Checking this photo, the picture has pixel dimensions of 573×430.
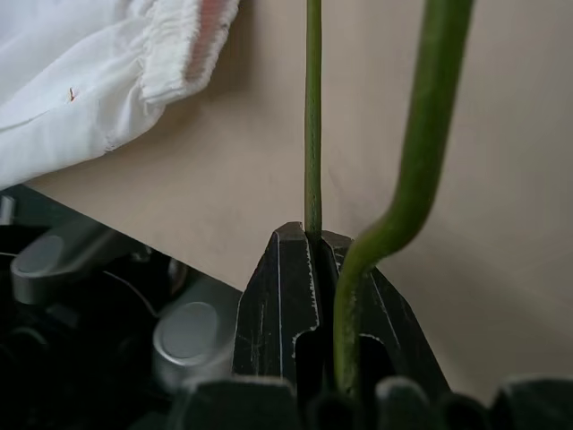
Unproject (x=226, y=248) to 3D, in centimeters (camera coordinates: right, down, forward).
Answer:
(-2.3, 1.6, 14.6)

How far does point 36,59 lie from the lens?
0.189m

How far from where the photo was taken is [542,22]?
10.4 centimetres

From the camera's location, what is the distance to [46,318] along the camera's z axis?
334 mm

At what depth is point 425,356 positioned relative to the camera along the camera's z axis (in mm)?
59

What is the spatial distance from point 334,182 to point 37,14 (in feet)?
0.615

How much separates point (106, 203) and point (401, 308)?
0.154 metres

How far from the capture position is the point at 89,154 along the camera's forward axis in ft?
0.496

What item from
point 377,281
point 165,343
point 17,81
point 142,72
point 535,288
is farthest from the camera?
point 165,343

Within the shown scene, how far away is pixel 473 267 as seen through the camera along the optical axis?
0.110 m

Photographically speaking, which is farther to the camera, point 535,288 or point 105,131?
point 105,131

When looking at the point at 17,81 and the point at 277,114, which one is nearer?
the point at 277,114

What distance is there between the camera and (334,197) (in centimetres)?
12.7

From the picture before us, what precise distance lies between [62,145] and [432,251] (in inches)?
6.17

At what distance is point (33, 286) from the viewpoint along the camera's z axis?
362 mm

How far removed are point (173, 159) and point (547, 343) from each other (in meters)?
0.148

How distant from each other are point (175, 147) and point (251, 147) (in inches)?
1.48

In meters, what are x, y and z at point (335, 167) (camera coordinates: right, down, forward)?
(0.019, -0.015, 0.126)

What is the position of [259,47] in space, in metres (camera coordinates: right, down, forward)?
(-0.009, -0.062, 0.135)

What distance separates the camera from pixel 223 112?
5.61 inches

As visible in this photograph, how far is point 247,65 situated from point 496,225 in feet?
0.340

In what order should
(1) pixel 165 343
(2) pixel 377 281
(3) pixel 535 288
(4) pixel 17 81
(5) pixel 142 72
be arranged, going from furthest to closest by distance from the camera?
1. (1) pixel 165 343
2. (4) pixel 17 81
3. (5) pixel 142 72
4. (3) pixel 535 288
5. (2) pixel 377 281

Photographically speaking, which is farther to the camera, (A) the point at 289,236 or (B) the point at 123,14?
(B) the point at 123,14
